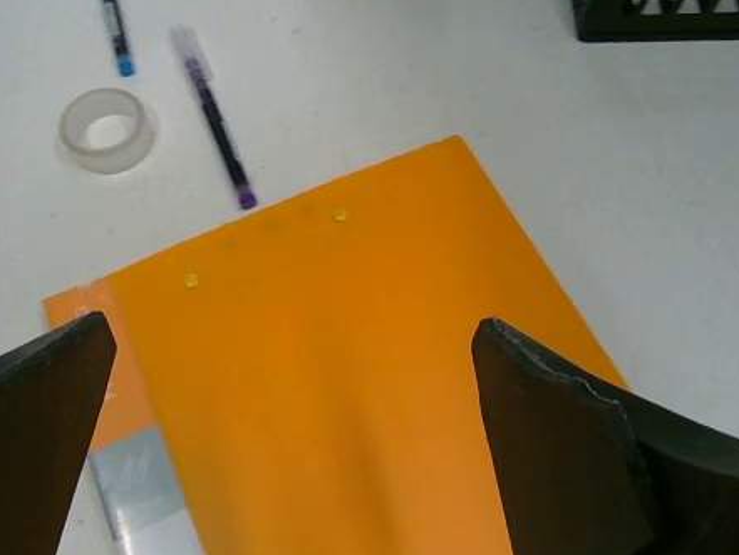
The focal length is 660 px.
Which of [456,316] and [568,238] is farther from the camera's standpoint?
[568,238]

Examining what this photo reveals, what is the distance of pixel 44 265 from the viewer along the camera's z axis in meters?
0.354

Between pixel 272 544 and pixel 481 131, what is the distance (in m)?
0.252

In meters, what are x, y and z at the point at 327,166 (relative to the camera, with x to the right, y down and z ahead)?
(-0.025, -0.064, 0.380)

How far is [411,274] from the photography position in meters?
0.347

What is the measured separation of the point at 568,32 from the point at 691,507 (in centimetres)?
40.4

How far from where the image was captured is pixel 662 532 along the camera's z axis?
7.4cm

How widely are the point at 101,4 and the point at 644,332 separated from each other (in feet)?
1.300

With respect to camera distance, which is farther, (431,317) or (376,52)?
(376,52)

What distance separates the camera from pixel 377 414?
0.316 m

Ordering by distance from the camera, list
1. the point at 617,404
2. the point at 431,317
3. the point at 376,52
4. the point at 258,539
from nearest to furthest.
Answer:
the point at 617,404 < the point at 258,539 < the point at 431,317 < the point at 376,52

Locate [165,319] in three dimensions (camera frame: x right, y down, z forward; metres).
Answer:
(-0.105, 0.021, 0.329)

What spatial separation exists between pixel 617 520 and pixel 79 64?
42.8 centimetres

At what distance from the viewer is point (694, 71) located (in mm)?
407

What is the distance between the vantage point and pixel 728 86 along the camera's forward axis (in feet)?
1.321

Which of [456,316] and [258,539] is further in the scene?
[456,316]

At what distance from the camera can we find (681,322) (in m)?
0.345

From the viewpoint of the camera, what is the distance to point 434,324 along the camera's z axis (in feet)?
1.106

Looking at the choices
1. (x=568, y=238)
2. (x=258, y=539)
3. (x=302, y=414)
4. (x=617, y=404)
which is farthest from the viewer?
(x=568, y=238)

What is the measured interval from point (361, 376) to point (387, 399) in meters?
0.017

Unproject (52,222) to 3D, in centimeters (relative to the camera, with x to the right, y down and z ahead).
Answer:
(-18.3, -3.2, 36.5)

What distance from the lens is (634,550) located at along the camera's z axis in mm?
80

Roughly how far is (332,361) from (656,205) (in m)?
0.199
